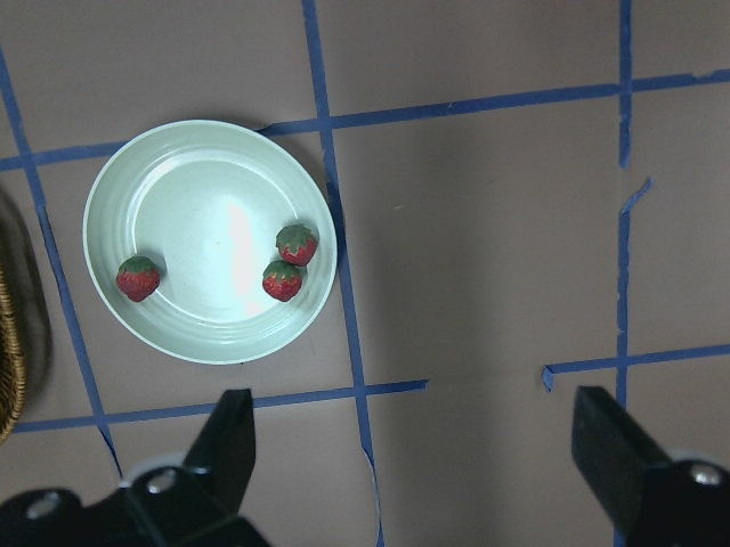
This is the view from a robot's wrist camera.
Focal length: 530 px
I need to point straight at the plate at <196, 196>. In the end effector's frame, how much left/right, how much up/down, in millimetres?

Move the gripper 160 millimetres to the left and 42 millimetres up.

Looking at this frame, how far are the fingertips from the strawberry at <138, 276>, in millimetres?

It measures 330 millimetres.

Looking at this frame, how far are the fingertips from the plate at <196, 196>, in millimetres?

It measures 324 millimetres.

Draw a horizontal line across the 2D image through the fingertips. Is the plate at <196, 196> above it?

Yes.

